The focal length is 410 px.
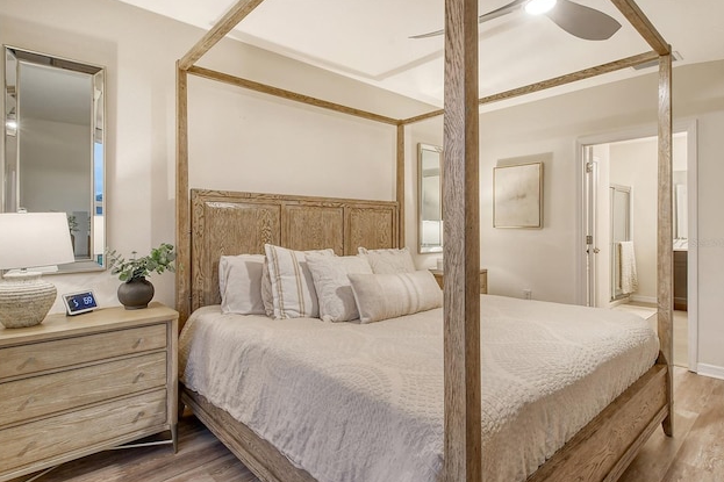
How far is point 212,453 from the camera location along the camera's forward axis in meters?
2.19

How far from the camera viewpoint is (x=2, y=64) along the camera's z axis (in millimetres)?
2122

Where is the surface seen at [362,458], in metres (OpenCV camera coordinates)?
(0.00, 0.67, 1.27)

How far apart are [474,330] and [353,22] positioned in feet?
7.89

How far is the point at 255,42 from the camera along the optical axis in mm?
3044

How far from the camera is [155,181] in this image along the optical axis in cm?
262

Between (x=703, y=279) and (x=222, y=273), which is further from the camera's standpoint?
(x=703, y=279)

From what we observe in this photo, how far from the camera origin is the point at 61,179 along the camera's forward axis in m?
2.27

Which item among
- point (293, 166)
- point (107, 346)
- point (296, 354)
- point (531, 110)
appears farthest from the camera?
point (531, 110)

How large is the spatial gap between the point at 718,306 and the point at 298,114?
3.73m

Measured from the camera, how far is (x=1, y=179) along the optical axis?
2110 mm

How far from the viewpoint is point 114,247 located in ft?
8.09

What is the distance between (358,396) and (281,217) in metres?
1.98

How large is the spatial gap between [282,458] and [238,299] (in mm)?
1051

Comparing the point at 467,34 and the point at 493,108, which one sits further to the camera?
the point at 493,108

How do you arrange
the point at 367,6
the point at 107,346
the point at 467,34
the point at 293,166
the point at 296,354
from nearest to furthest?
the point at 467,34, the point at 296,354, the point at 107,346, the point at 367,6, the point at 293,166

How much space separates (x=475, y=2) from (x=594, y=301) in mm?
3892

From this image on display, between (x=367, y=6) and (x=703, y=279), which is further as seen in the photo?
(x=703, y=279)

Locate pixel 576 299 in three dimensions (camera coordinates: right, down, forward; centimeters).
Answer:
(212, 57, 408)

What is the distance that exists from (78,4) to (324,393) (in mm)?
2574

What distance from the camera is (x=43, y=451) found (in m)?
1.83

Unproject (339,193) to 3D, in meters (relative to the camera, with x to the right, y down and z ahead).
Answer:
(-0.20, -0.43, 3.69)

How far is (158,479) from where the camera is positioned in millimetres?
1967
